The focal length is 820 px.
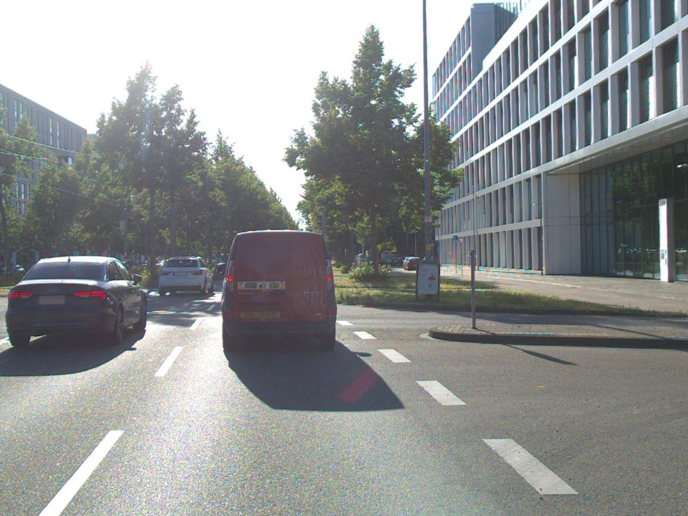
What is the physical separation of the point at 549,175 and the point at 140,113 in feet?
93.8

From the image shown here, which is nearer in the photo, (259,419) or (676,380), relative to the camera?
(259,419)

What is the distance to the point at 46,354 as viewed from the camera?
39.5 feet

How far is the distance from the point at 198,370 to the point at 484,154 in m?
66.2

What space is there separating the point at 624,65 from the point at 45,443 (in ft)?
127

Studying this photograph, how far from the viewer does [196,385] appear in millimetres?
9146

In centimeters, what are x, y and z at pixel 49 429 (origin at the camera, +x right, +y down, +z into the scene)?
(-254, 141, 695)

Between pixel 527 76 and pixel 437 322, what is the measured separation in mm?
44473

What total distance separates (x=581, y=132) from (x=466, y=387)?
40977 millimetres

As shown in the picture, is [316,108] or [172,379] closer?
[172,379]

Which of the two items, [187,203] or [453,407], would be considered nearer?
[453,407]

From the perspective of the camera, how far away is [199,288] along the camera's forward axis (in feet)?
95.0

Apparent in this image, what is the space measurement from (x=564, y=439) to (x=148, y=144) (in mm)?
37456

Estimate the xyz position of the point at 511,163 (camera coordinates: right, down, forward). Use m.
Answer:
(13.34, -7.18, 65.63)

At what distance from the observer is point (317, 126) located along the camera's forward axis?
132 ft

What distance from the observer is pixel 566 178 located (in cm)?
5499

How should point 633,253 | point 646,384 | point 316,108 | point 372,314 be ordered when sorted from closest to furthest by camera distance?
point 646,384, point 372,314, point 316,108, point 633,253

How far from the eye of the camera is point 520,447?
6.54 meters

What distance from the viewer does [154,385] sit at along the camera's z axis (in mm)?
9239

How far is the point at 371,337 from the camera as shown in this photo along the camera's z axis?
14.1 metres

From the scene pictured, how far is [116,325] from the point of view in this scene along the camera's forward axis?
1282 centimetres

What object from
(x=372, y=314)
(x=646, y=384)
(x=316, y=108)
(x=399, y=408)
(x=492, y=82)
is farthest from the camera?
(x=492, y=82)

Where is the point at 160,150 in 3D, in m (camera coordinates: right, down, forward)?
(-9.12, -5.11, 40.07)
